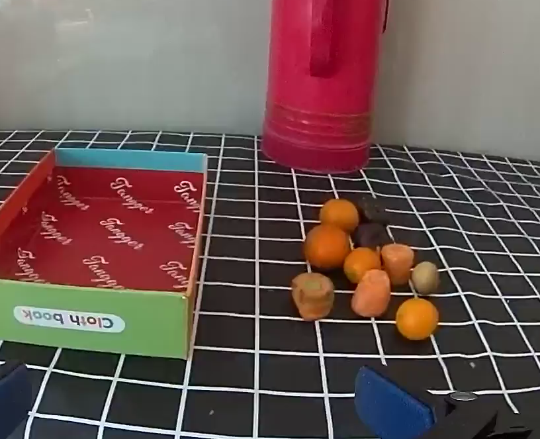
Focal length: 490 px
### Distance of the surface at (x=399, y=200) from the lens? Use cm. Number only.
56.5

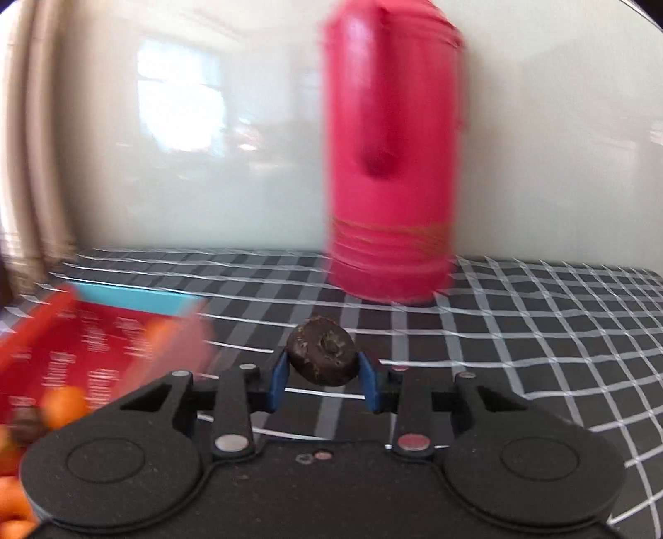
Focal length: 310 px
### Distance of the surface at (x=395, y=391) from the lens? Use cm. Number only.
9.0

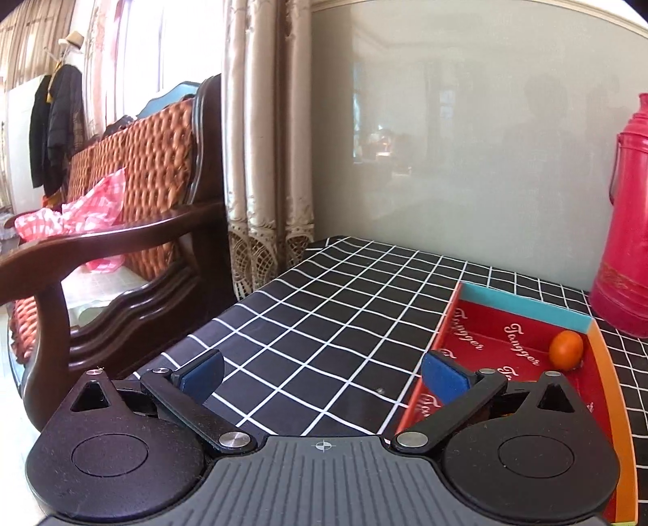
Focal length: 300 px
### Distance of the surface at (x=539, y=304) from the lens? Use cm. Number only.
25.0

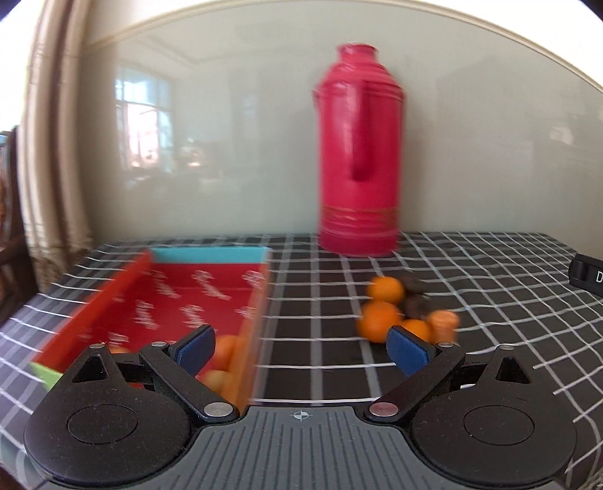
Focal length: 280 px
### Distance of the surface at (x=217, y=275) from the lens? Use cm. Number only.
34.2

